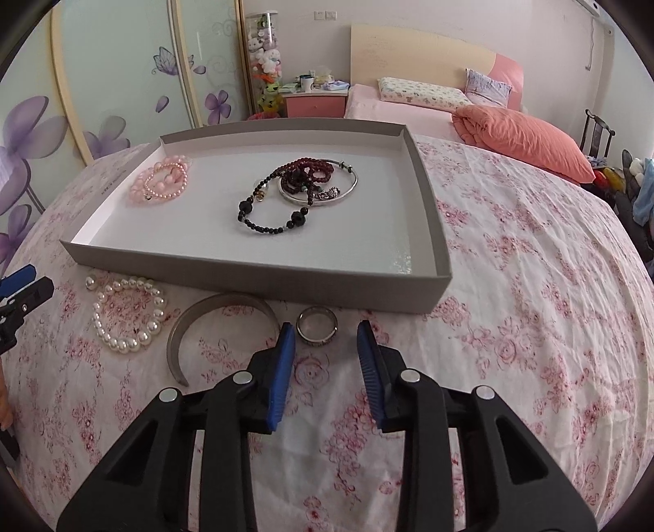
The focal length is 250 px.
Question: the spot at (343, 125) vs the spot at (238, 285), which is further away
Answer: the spot at (343, 125)

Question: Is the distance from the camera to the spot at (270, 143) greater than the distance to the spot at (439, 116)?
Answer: no

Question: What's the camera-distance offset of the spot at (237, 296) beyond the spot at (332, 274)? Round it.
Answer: 1 inch

